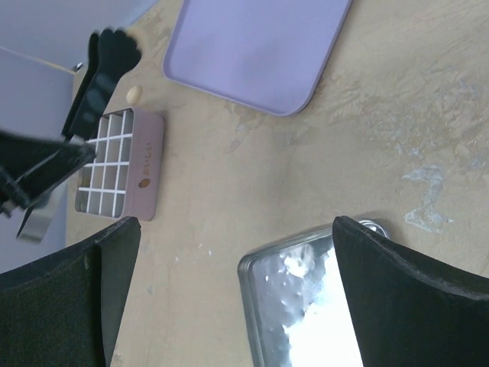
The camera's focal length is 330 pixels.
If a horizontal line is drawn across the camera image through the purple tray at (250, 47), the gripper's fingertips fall below it.
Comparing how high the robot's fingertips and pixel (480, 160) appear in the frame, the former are lower.
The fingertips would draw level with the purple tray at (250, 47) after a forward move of 34 cm.
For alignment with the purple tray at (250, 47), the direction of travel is right.
